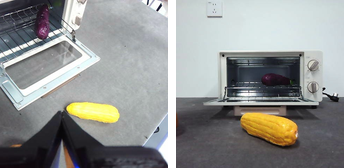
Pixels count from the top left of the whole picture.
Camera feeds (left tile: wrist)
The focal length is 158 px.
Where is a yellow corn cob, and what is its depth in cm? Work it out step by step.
Location: (93, 111)
Edges: (65, 108), (119, 115)
Size in the image = √((119 − 65)² + (115 − 108)²) = 54 px
Real size ≈ 13.8 cm
Depth = focal length × real size ÷ size in the image = 158 × 13.8 ÷ 54 = 40.4 cm
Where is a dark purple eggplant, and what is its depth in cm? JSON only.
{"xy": [42, 23], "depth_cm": 47.6}
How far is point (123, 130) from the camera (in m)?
0.419
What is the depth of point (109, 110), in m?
0.400
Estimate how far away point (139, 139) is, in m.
0.411
